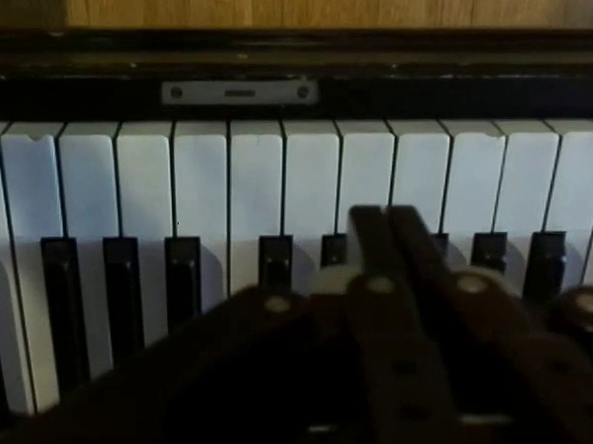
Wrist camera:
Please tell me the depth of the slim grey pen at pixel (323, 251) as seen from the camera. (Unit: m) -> Not in the image
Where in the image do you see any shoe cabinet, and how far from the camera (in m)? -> Shoe cabinet not visible
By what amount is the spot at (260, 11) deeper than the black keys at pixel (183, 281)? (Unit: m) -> About 0.706 m
